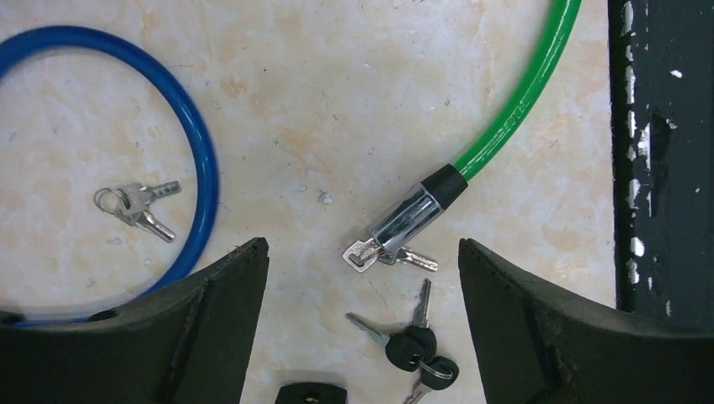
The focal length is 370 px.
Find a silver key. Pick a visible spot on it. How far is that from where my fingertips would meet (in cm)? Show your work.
Where the fingertips would meet: at (362, 249), depth ≈ 14.9 cm
Silver key: at (420, 321), depth ≈ 22.8 cm
Forward = object depth - fingertip depth = 22.8 - 14.9 = 7.9 cm
Right of the fingertips ≈ 3.6 cm
Down from the fingertips ≈ 5.6 cm
Distance = √(forward² + right² + down²) = √(7.9² + 3.6² + 5.6²) = 10.3 cm
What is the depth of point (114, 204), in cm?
23.5
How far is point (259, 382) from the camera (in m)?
0.251
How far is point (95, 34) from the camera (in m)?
0.206
